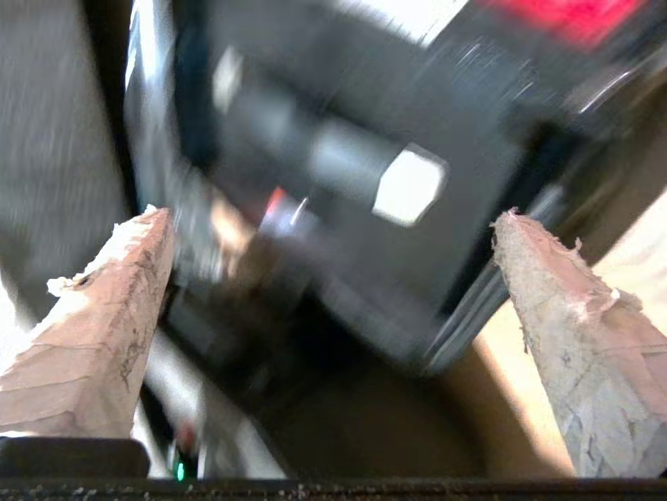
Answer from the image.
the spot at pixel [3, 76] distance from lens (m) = 0.543
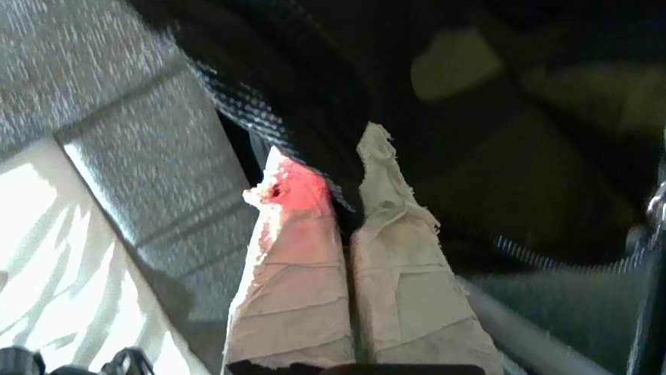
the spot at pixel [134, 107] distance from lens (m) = 0.656
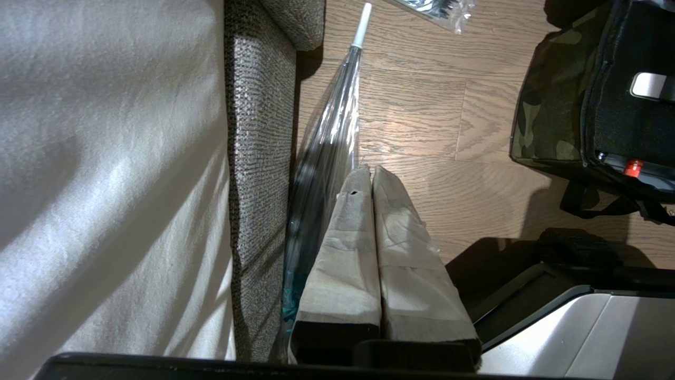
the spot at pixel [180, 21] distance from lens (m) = 0.166
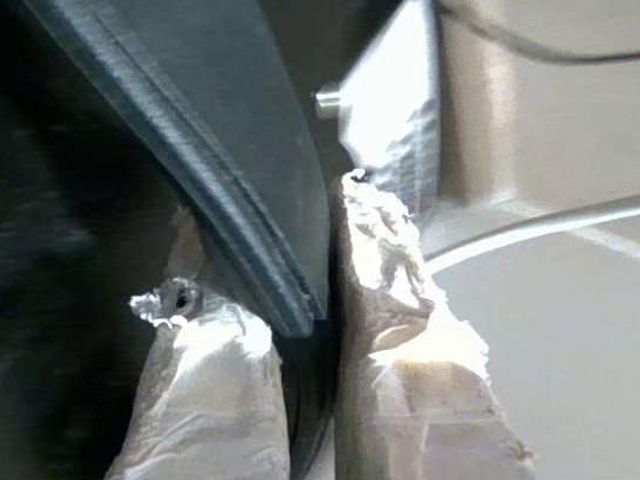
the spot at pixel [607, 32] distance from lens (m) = 0.347
